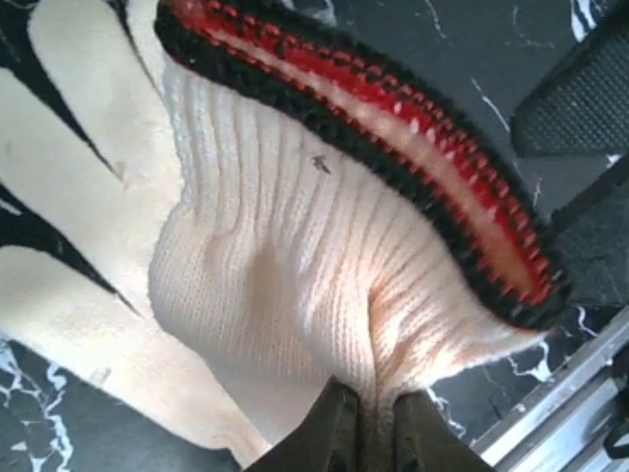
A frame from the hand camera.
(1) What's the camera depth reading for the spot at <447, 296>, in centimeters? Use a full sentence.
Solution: The depth at the spot at <447, 296> is 10.3cm.
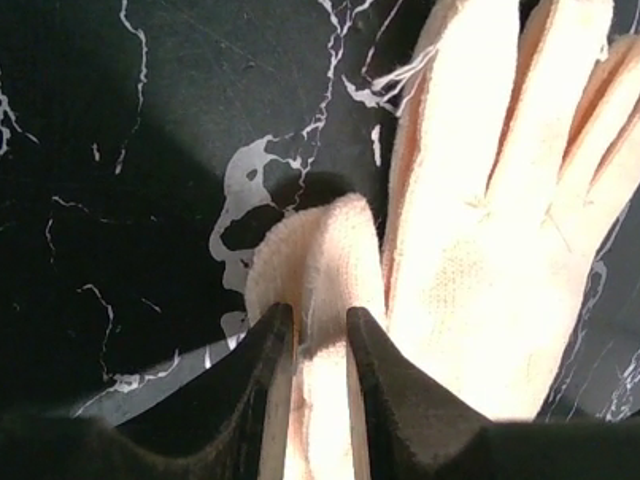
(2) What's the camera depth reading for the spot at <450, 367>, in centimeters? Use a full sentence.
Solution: The depth at the spot at <450, 367> is 18.2cm.
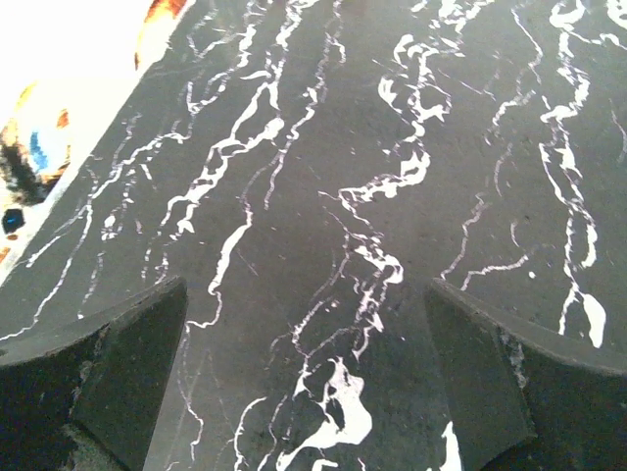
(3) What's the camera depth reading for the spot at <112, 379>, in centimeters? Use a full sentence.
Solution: The depth at the spot at <112, 379> is 9.4cm.
